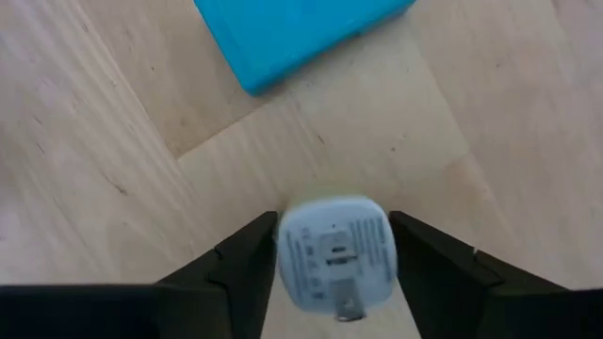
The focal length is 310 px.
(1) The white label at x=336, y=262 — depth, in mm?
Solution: 77 mm
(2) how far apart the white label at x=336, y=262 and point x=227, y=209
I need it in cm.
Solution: 4.8 cm
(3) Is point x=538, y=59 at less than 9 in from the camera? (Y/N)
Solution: Y
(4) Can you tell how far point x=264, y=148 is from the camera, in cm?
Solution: 10.7 cm
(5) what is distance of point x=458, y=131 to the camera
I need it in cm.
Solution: 10.6 cm
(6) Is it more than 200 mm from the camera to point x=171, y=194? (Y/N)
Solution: N
